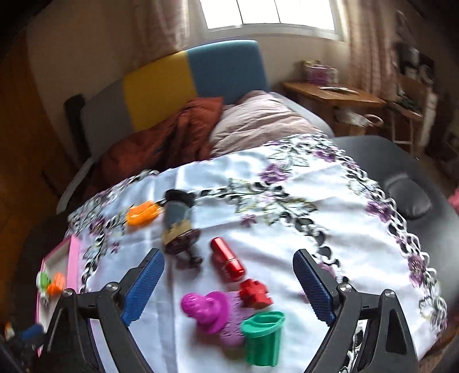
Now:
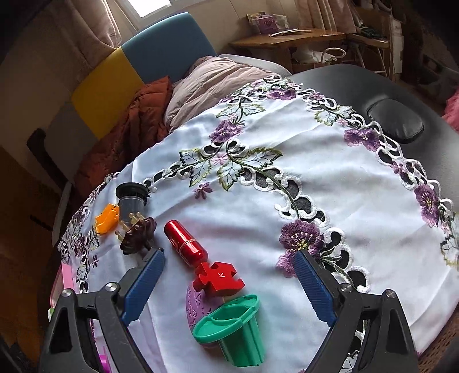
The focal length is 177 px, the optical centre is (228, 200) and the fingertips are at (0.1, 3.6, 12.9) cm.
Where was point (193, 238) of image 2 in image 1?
[236, 256]
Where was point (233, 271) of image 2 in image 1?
[266, 290]
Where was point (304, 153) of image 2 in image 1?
[334, 213]
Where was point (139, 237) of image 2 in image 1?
[187, 243]
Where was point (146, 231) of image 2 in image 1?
[194, 240]
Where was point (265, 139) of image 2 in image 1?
[306, 192]
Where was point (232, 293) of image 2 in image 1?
[262, 307]
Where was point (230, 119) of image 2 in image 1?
[279, 164]
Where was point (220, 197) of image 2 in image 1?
[262, 230]
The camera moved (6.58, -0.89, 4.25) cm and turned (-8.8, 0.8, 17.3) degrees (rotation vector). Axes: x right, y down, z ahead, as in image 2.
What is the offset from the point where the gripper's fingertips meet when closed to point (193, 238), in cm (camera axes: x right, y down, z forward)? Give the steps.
Same point in image 1: (236, 256)
Lens distortion: small
With the camera's turn undone = (236, 256) rotated by (8.8, -0.8, -17.3) degrees = (245, 223)
Shift in x = 245 - 193 = 52 px
Pixels from centre = 245 - 228 = 17 px
Depth = (focal length · move right - pixels from centre · move ahead) / shift = (177 · 6.58 - 17 · 4.25) / 52 = (1164.66 - 72.25) / 52 = 1092.41 / 52 = 21.0 cm
Right of the camera = (x - centre x) · depth / focal length = (193 - 228) · 21.0 / 177 = -4.2 cm
Down from the camera = (y - centre y) · depth / focal length = (238 - 200) · 21.0 / 177 = 4.5 cm
From the fingertips = (right, down, depth) - fingertips = (-4.2, 4.5, 21.0) - (0.1, 3.6, 12.9) = (-4.3, 0.9, 8.1) cm
If I closed now, would that point be between the fingertips? no
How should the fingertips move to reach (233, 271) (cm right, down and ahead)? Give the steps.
Same point in image 1: (266, 290)
Lens distortion: too large to triangulate
Estimated depth ≈ 16.5 cm
Right of the camera ≈ 0.5 cm
Down from the camera ≈ 7.0 cm
From the fingertips = (right, down, depth) - fingertips = (0.5, 7.0, 16.5) - (0.1, 3.6, 12.9) = (0.4, 3.4, 3.6) cm
If I closed now, would that point be between the fingertips? no
